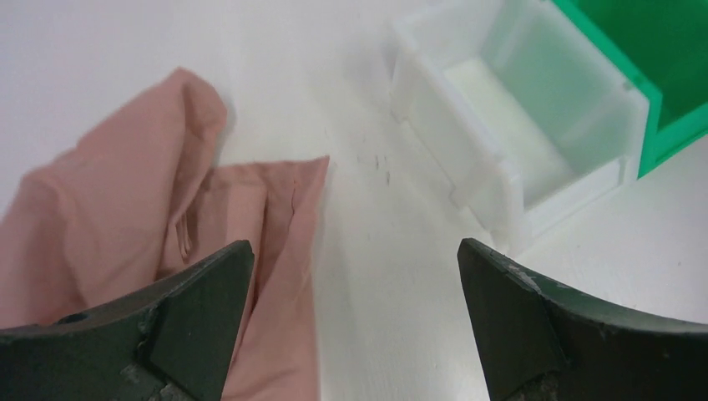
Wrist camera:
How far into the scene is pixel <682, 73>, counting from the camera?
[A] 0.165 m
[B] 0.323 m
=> B
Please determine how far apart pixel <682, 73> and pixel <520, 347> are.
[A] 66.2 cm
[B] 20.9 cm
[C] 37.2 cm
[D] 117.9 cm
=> C
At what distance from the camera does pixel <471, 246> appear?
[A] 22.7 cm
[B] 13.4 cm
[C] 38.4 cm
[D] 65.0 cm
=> B
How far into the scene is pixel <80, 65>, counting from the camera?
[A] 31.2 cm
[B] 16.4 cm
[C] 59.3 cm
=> A
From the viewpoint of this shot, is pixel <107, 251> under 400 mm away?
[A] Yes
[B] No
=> A
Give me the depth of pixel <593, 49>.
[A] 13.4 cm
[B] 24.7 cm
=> B
